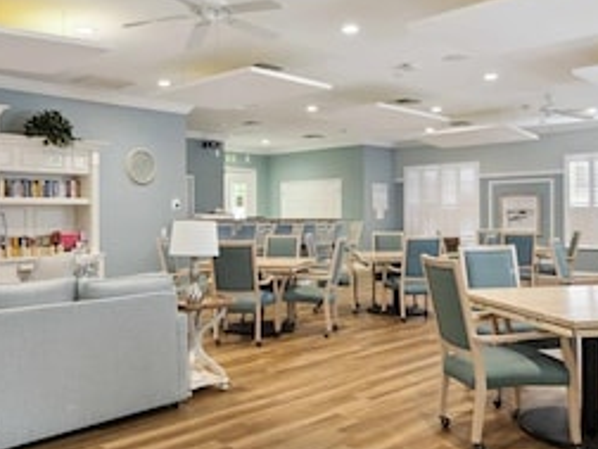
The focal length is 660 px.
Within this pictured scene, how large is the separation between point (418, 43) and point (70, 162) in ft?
13.5

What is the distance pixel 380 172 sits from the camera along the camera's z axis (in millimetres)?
14004

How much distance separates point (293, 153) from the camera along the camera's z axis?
48.9 feet

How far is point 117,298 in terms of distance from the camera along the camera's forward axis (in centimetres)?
365

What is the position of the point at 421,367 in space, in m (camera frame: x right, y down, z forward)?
(0.91, 1.08, 5.17)

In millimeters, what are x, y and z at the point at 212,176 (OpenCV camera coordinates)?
(-1712, -923, 12633)

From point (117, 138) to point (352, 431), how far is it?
5.66m

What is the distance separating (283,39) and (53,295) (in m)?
3.36

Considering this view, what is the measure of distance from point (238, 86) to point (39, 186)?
2.67 metres

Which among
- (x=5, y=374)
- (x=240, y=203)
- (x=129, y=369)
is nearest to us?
(x=5, y=374)

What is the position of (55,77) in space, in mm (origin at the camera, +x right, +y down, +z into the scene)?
(-2729, -1643, 7153)

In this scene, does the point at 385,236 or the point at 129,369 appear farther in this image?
the point at 385,236

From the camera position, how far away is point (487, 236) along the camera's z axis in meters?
8.96

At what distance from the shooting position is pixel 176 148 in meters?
8.88

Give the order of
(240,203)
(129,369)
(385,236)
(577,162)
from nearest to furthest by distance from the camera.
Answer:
(129,369), (385,236), (577,162), (240,203)

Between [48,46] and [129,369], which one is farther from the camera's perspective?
[48,46]

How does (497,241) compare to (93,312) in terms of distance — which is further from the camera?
(497,241)

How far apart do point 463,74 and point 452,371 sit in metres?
4.66

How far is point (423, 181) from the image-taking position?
13687mm

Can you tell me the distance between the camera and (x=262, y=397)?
170 inches

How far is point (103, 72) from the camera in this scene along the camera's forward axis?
6.94 metres

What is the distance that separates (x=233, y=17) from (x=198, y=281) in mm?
2119

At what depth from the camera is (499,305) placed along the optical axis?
3.64m
